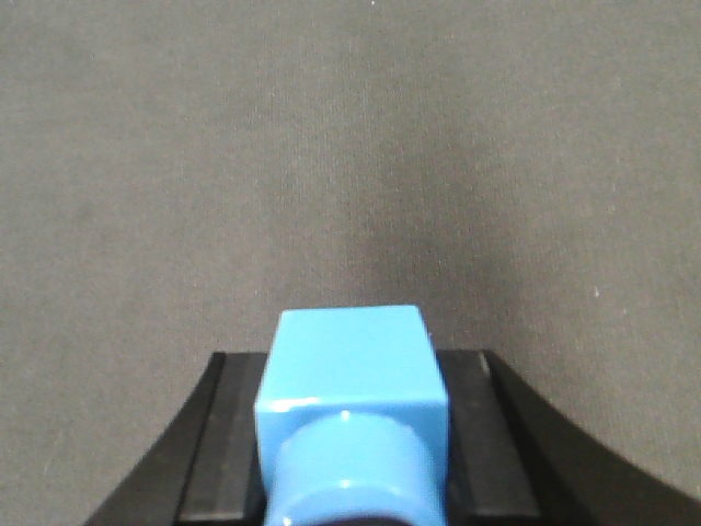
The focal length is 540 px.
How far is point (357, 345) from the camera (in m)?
0.096
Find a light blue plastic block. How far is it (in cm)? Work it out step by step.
Location: (352, 402)
Endpoints: (255, 415), (447, 415)
Apparent span = 447 - 255 = 192 px
Physical span ≈ 2.9 cm
Depth = focal length * physical span / apparent span = 540 * 2.9 / 192 = 8.2 cm
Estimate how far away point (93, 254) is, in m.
0.353
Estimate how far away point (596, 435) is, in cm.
27.4
